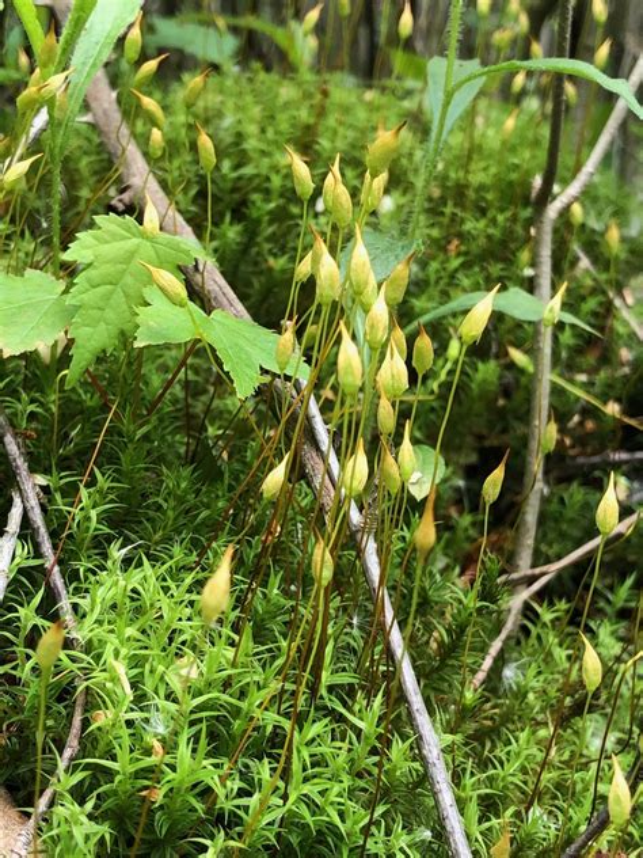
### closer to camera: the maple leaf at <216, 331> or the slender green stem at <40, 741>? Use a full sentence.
Looking at the maple leaf at <216, 331> and the slender green stem at <40, 741>, the camera sits closer to the slender green stem.

